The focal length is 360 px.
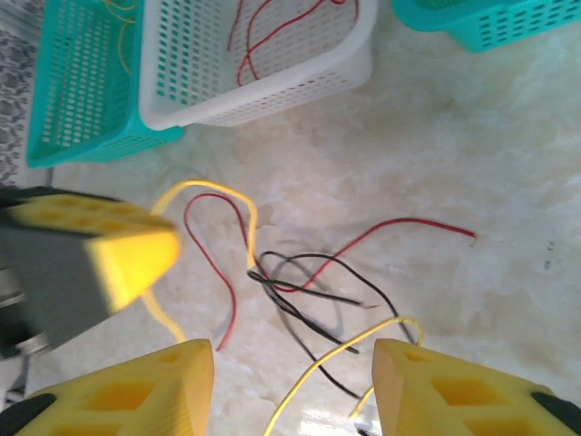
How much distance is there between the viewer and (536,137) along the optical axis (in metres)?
0.275

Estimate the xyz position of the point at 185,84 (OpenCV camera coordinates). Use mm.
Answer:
(-124, -161, 419)

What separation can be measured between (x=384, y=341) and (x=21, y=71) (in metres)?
0.937

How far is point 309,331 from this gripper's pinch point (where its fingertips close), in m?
0.271

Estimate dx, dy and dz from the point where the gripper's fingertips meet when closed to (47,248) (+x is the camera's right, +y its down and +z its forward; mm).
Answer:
(-91, -25, 38)

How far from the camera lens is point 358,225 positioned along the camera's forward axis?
1.126 ft

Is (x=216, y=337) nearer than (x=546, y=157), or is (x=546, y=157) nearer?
(x=546, y=157)

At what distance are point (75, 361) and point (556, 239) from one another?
0.652 m

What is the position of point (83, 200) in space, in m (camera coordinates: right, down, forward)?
(-0.099, -0.010, 0.169)

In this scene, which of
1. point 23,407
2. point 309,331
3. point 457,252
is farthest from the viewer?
point 309,331

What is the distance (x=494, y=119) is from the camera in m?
0.293

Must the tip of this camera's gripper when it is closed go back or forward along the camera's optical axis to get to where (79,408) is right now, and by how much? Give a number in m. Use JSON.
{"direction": "back", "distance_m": 0.033}

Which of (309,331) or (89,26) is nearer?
(309,331)

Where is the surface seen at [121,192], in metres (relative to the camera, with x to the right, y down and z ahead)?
(-0.269, -0.047, 0.564)

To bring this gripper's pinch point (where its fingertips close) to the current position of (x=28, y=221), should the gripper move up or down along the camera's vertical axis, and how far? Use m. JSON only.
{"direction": "up", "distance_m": 0.036}

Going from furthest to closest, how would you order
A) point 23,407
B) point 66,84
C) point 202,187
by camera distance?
point 66,84 → point 202,187 → point 23,407

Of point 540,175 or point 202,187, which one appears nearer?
point 540,175

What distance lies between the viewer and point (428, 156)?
317mm

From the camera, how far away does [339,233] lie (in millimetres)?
352

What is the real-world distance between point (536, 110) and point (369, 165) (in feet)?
0.460

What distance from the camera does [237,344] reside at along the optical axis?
0.398 m

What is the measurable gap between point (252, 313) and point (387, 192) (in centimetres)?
19.4

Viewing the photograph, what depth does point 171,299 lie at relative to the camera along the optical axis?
46.6 cm

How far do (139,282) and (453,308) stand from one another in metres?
0.243

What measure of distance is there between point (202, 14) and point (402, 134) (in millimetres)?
306

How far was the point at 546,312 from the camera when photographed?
25.6cm

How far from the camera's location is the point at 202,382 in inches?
3.28
